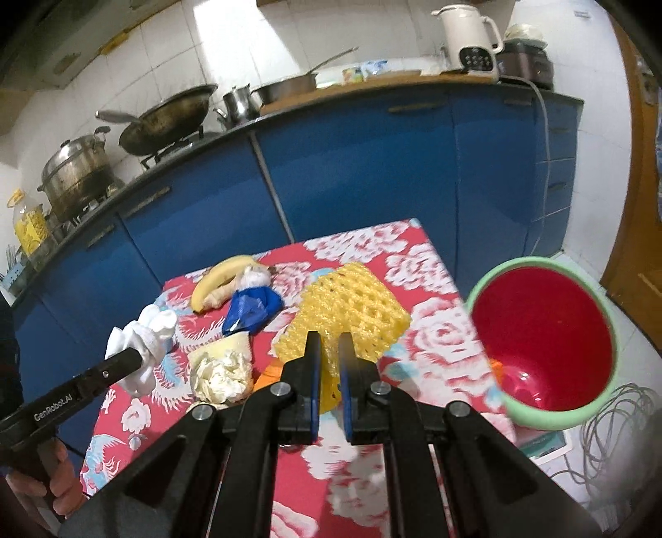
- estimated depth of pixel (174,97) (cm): 44.0
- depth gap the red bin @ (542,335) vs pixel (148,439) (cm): 11.4
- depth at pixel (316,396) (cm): 7.5
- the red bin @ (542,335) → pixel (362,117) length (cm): 55.6
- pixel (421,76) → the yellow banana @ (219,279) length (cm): 59.3
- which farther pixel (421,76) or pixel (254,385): pixel (421,76)
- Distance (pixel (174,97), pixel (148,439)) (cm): 72.0
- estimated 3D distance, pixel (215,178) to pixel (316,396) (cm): 52.6
